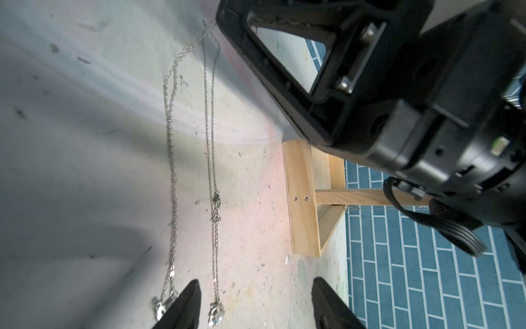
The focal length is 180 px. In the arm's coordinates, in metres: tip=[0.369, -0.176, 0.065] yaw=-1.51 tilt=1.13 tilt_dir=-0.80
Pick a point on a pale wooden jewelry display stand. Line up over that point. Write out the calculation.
Pale wooden jewelry display stand: pixel (303, 199)
Spot straight below the gripper: (189, 265)
Offset right in the image ≈ 0.156 m
Offset up in the image ≈ 0.045 m
Image right, in the arm's axes = (cos(yaw), sin(yaw)) = (cos(-1.51), sin(-1.51)) = (0.061, -0.998)
Image up, in the arm's axes = (-sin(yaw), cos(yaw)) = (0.998, 0.061)
Move = offset right × image right + offset up × image up = 0.156 × (0.061, -0.998) + 0.045 × (0.998, 0.061) = (0.054, -0.153) m
Target = tip + move = (0.369, -0.176) + (0.054, -0.153) = (0.423, -0.329) m
Distance to move = √(0.054² + (-0.153)²) = 0.162 m
Lined up to begin with (within 0.02 m)? 0.162 ≥ 0.02, so no
